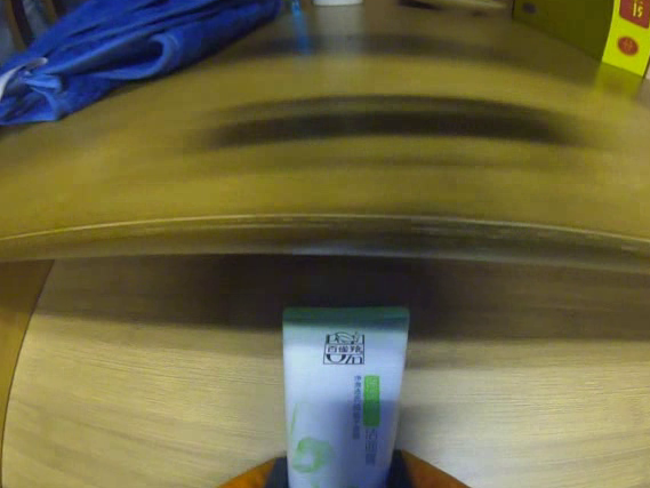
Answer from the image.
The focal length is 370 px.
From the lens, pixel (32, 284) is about 0.219 meters away.
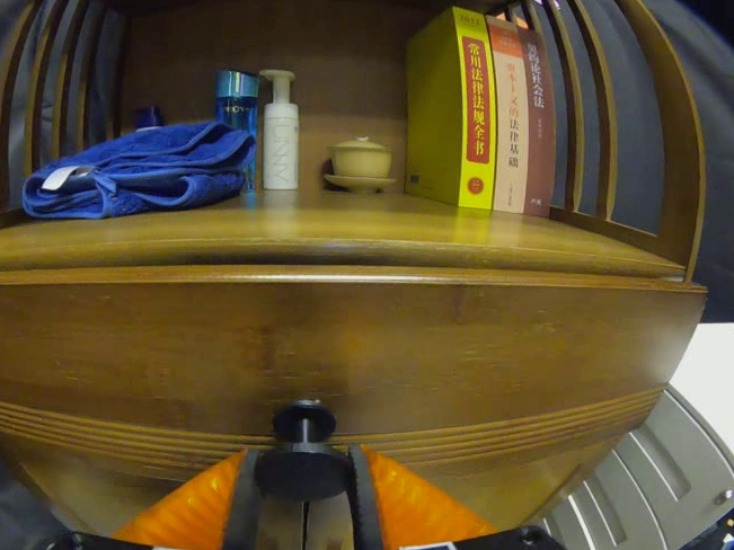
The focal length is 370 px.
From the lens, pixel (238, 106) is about 0.379 meters away.
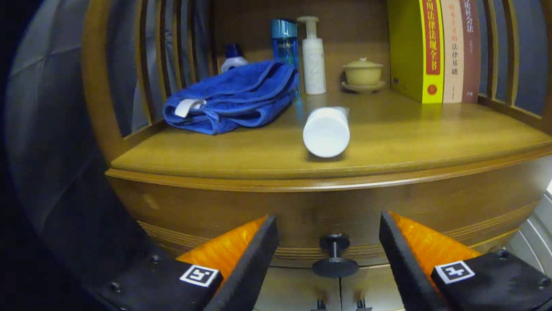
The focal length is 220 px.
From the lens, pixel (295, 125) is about 0.273 meters away.
